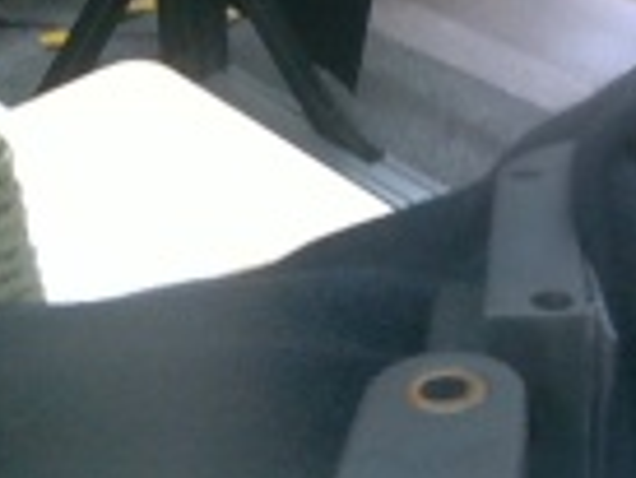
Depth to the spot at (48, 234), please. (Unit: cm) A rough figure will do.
50cm
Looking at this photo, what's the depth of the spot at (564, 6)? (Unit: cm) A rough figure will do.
190cm
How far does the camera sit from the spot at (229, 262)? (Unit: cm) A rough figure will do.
52cm
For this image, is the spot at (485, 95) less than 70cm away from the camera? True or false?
false
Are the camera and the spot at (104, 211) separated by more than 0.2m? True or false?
true
